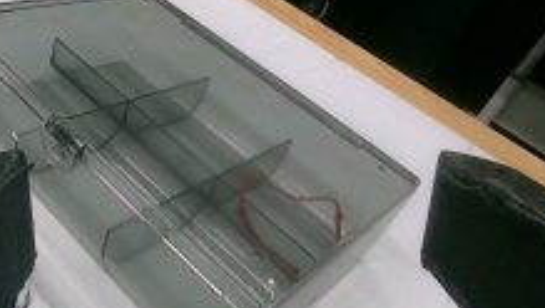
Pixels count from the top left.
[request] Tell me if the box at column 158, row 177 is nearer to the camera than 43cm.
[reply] Yes.
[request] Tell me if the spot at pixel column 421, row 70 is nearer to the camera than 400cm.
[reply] Yes.
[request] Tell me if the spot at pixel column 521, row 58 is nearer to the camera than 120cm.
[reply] No.
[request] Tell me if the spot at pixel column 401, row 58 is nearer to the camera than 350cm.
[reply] Yes.
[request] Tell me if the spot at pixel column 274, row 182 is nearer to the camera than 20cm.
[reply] No.
